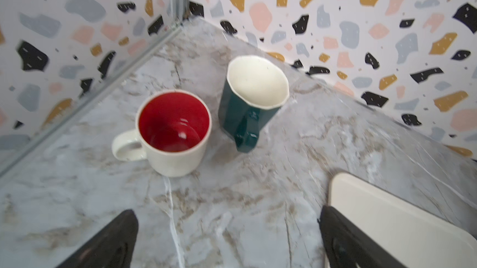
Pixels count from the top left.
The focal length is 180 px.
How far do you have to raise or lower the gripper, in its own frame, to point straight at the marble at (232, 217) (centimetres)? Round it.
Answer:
down by 14
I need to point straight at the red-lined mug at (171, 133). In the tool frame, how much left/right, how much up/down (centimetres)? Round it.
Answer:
left by 9 and down by 6
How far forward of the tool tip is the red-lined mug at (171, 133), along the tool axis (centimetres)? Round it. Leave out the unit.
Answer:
17
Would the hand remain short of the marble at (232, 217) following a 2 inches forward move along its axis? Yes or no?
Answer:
Yes.
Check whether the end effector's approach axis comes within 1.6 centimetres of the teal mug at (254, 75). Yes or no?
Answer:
No.
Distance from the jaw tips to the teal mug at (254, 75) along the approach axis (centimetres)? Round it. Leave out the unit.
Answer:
20
